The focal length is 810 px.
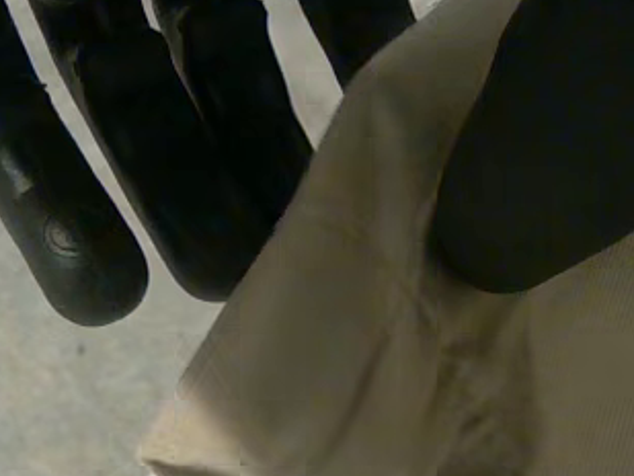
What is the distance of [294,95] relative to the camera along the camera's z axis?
623 millimetres

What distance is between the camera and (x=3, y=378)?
0.555 metres

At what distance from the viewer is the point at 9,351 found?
21.89 inches

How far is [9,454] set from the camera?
1.833 ft

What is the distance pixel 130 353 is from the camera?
0.587 meters

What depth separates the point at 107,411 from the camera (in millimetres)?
582
